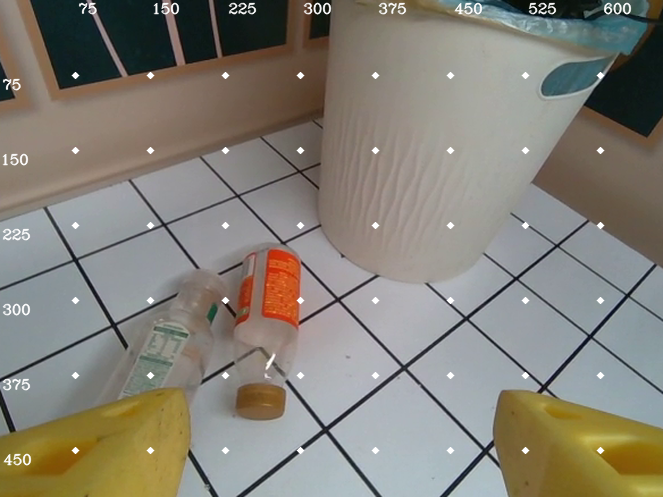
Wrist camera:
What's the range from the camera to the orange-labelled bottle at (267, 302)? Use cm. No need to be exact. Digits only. 40
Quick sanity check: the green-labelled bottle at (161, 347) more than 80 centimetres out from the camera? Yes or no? No.
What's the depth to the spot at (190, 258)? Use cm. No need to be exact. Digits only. 50
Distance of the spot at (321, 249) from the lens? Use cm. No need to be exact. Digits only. 53
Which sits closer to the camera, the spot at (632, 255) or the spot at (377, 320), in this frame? spot at (377, 320)
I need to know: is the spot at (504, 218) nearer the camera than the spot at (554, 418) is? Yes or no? No.
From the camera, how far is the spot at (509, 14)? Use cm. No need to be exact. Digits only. 28
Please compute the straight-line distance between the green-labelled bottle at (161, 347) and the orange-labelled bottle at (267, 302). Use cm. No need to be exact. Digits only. 9
